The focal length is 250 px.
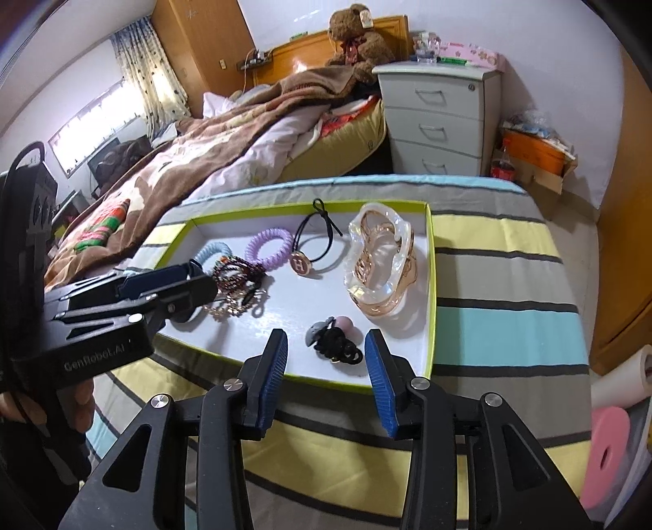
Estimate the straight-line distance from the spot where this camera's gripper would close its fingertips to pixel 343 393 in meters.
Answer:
0.045

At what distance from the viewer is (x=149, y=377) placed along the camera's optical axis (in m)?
0.187

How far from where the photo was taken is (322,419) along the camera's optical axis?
14.0 cm

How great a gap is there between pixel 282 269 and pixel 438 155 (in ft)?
2.751

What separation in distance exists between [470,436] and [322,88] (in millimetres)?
1072

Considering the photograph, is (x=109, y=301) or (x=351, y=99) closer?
(x=109, y=301)

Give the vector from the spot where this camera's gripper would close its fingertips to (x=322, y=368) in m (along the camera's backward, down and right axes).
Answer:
(-0.031, 0.027, -0.002)

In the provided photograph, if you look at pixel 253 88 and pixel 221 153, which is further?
pixel 253 88

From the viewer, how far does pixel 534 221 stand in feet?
0.610

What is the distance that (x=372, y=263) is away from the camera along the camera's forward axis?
0.547 feet

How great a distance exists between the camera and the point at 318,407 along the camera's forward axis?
0.145 metres

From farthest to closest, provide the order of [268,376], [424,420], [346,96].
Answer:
[346,96] > [268,376] > [424,420]

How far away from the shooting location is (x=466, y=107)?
565mm

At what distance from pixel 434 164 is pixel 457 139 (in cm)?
15.7

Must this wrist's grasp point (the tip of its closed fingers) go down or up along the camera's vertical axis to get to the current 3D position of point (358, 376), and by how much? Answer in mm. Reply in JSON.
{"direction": "down", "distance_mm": 30}

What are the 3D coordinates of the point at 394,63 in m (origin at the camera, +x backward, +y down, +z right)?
(-0.698, -0.827, 0.275)

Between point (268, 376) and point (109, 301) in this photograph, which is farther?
point (109, 301)

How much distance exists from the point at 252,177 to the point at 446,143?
2.178ft

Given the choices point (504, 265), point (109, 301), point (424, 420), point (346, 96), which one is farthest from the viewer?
point (346, 96)

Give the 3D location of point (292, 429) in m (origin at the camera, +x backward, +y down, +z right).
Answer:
(-0.139, 0.100, -0.021)

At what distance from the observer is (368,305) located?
15.5 centimetres

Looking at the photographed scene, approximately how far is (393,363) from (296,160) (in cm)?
74.2

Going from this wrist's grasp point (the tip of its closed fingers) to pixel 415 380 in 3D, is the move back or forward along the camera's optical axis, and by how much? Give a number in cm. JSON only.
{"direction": "back", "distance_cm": 5.1}

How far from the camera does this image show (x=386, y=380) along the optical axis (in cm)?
8.2

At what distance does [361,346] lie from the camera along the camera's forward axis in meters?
0.163

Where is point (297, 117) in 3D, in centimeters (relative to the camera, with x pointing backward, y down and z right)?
(-70.7, -51.3, -8.7)

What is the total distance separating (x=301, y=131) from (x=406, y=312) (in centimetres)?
74.6
